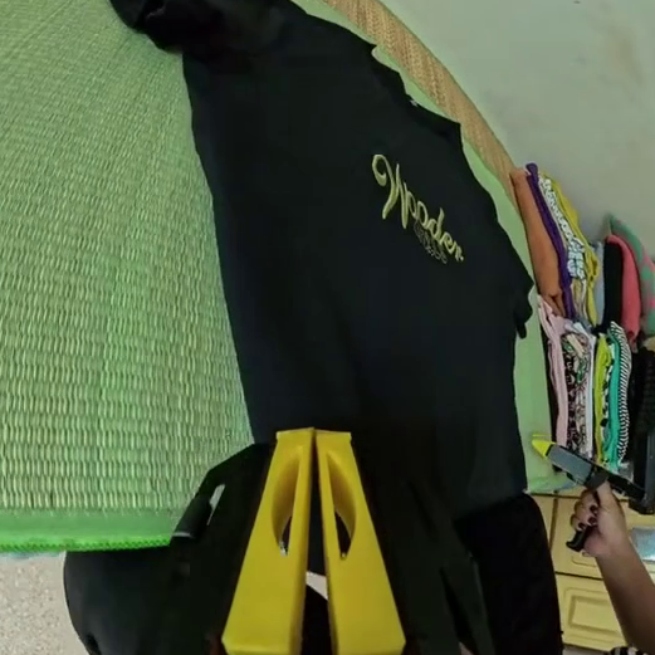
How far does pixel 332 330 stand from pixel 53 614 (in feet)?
3.363

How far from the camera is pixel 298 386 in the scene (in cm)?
33.0

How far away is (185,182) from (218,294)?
4.65 inches

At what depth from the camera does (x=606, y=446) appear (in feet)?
3.216

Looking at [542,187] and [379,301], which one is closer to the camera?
[379,301]

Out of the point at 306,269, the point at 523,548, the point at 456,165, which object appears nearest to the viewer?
the point at 306,269

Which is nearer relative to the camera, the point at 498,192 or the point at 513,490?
the point at 513,490

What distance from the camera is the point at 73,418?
0.643ft

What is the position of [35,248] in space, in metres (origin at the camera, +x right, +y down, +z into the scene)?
(-0.208, -0.077, 0.212)

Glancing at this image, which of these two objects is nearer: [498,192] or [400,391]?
[400,391]

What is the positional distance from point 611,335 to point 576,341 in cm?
15.9

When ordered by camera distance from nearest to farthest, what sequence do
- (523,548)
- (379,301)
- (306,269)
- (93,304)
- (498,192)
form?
(93,304) → (306,269) → (379,301) → (523,548) → (498,192)

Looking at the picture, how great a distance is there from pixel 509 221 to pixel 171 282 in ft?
3.928

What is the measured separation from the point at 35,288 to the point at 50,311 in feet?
0.071

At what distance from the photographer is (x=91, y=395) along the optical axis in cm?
20.9

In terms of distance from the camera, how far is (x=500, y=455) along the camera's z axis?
2.249 feet

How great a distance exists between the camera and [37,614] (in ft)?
1.656

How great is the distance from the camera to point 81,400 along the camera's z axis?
0.204 m

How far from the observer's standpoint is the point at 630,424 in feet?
3.236

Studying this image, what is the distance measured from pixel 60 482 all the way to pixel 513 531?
835 mm

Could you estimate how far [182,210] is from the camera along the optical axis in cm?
30.7

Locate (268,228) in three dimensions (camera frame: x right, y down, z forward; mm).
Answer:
(-59, -104, 367)

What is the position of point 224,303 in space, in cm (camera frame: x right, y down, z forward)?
(-8.9, -2.4, 30.7)
